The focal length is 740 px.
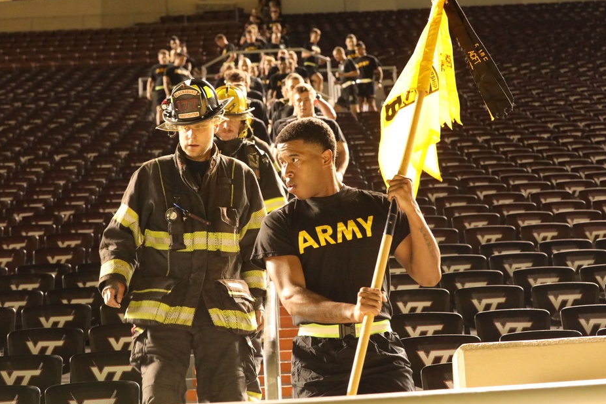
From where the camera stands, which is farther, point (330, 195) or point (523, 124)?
point (523, 124)

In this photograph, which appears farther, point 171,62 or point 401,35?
point 401,35

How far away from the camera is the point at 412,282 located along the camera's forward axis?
672 centimetres

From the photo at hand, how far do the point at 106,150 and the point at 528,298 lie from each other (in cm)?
907

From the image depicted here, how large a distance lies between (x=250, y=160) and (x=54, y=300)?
8.42 ft

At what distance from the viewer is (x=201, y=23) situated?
27307 mm

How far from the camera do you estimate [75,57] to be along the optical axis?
23.4 m

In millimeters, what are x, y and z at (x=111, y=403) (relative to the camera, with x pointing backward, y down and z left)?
(-4205, 1151, 1095)

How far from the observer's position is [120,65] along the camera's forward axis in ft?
74.6

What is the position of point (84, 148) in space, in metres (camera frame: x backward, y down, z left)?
(-13.74, -1.00, 4.07)

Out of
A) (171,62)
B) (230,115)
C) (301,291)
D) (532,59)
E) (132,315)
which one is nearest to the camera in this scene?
(301,291)

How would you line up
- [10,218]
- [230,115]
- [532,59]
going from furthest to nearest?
[532,59] > [10,218] > [230,115]

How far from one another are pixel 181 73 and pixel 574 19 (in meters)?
18.0

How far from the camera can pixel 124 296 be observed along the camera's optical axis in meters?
3.50

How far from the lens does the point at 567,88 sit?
60.0 ft

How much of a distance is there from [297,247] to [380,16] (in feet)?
83.8

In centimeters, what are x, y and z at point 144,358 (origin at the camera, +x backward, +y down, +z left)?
(-335, 71, 72)

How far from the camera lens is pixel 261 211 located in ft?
12.3

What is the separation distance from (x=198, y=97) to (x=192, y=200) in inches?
20.3

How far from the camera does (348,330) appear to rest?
9.34ft

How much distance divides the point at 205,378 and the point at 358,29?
75.6 feet

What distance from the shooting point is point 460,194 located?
10.3m

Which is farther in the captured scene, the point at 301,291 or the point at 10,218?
the point at 10,218
